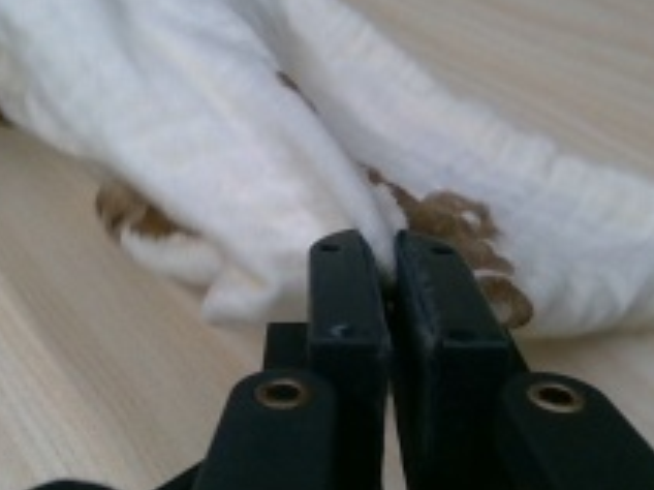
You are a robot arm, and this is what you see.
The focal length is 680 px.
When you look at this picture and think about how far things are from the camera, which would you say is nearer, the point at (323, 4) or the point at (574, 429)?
the point at (574, 429)
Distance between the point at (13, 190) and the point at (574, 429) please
0.196 meters
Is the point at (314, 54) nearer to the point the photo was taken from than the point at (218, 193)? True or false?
false
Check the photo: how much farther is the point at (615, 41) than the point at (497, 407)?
0.164 meters
